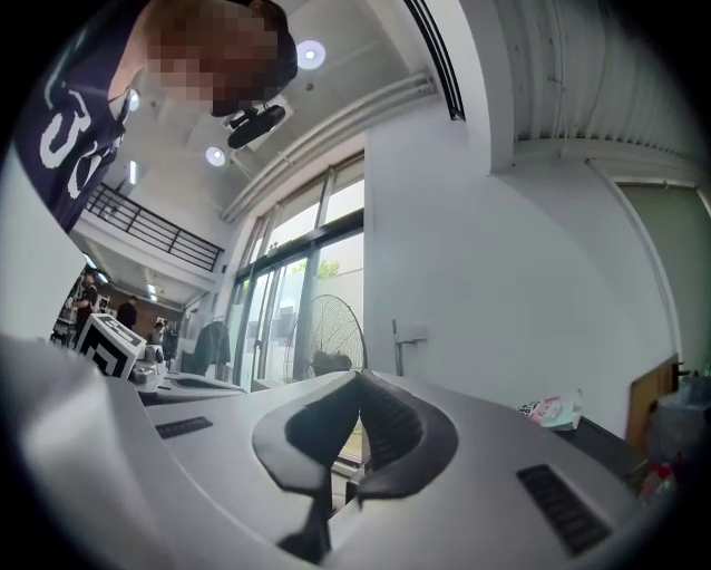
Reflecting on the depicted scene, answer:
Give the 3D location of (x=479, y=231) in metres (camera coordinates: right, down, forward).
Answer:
(0.829, -0.359, 0.941)

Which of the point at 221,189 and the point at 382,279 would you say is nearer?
the point at 382,279

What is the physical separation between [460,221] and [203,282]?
557.1cm

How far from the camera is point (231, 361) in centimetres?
254.3

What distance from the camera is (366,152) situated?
7.204ft

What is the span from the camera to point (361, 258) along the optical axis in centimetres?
187.0

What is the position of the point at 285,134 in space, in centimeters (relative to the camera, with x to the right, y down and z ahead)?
(-168.1, -360.8, 305.9)

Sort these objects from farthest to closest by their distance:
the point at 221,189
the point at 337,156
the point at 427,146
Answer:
the point at 221,189
the point at 337,156
the point at 427,146

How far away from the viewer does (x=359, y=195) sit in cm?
235.6

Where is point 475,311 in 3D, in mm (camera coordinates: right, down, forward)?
(666, 149, 811)

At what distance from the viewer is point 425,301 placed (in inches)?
39.05

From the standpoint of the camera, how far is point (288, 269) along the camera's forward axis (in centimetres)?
257.0

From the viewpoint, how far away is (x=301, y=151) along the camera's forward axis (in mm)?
3064

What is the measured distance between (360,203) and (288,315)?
184.6 centimetres

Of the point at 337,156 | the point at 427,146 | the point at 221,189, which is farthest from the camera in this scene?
the point at 221,189

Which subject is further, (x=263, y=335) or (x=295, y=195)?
(x=295, y=195)

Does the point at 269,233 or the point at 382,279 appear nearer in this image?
the point at 382,279

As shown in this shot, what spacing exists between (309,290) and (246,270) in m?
2.238

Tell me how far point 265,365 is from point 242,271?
96.44 inches

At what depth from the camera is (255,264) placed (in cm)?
309.5

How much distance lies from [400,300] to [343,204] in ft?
6.594

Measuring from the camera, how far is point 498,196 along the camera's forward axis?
926 mm

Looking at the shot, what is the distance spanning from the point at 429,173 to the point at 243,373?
368.5 centimetres
